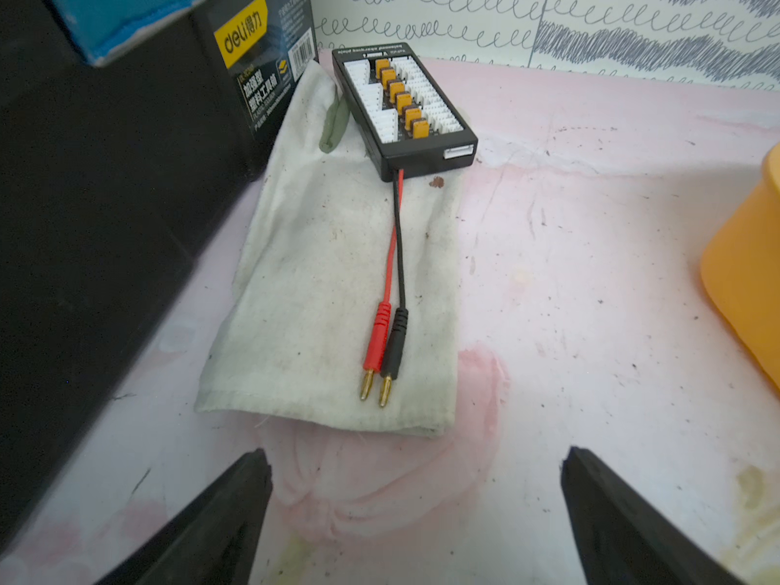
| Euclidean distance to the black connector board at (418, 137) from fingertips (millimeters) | 187 |
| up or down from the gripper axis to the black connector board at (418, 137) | up |
